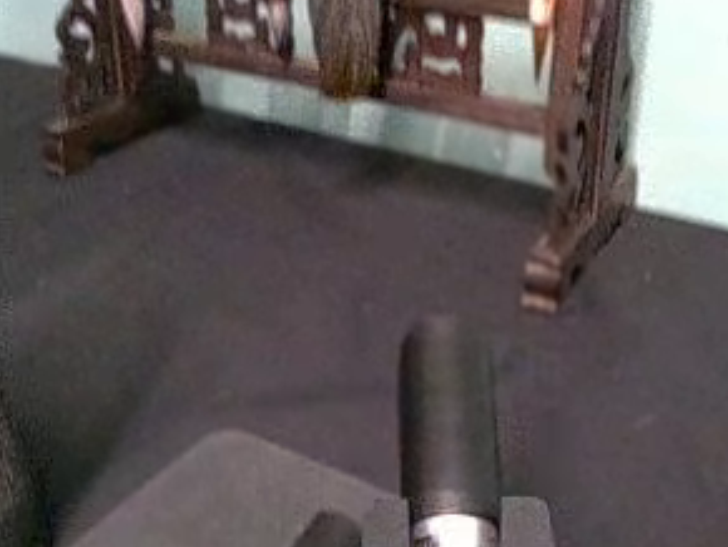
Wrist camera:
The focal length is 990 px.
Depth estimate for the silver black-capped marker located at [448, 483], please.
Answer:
160 millimetres
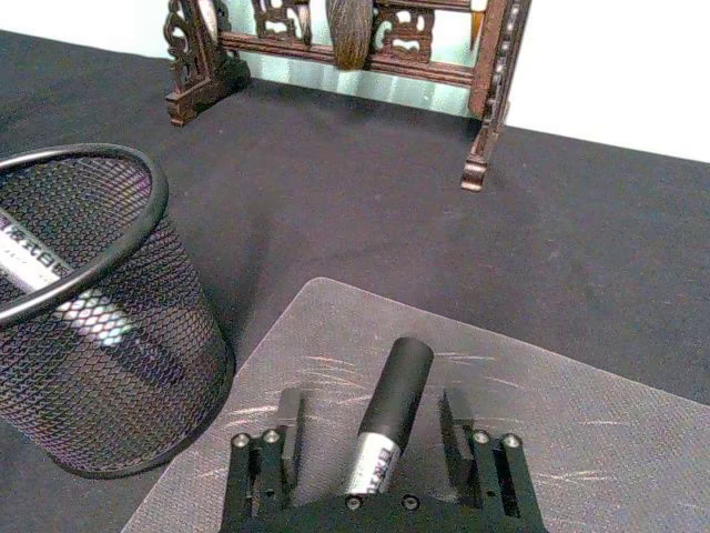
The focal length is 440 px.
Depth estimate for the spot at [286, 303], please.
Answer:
229 millimetres
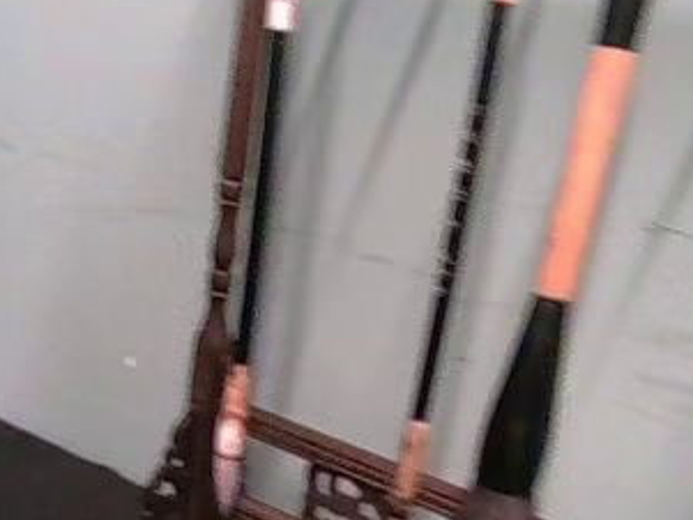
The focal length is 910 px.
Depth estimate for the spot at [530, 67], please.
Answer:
383 millimetres
